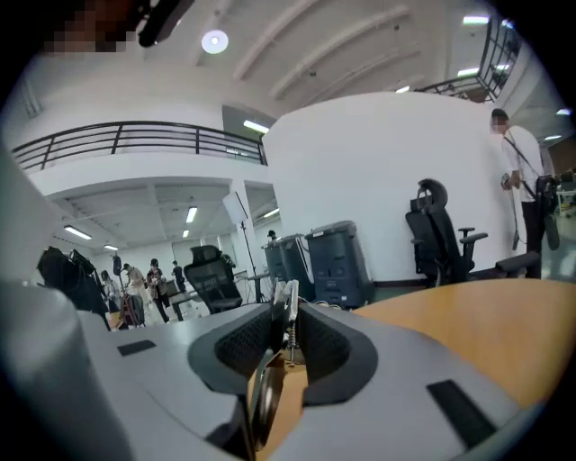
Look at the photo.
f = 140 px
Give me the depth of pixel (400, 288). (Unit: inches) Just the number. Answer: 59.0
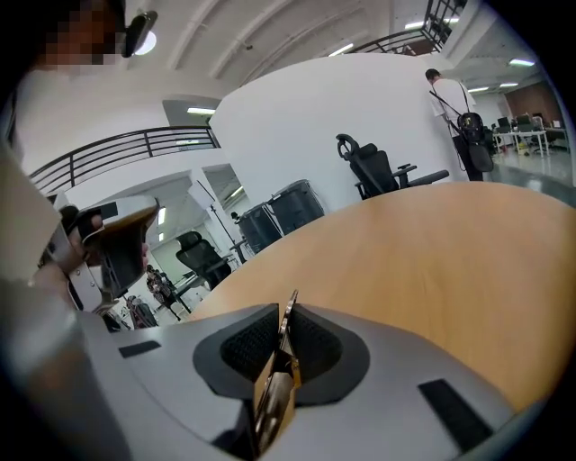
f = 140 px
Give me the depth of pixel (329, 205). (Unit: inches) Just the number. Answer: 89.8
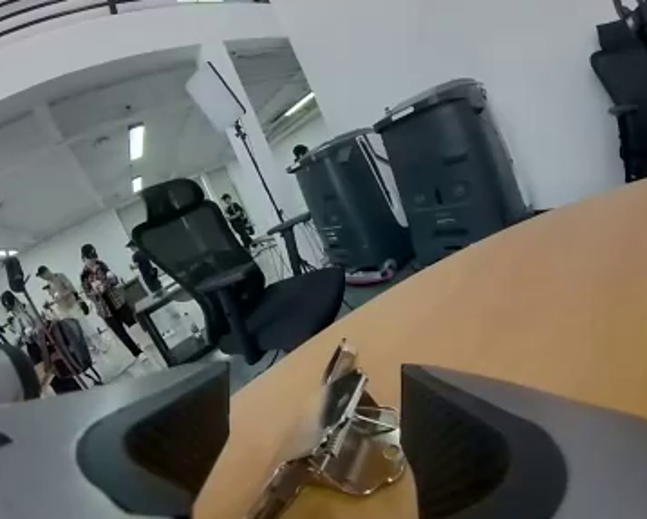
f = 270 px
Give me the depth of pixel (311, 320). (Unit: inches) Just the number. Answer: 38.3
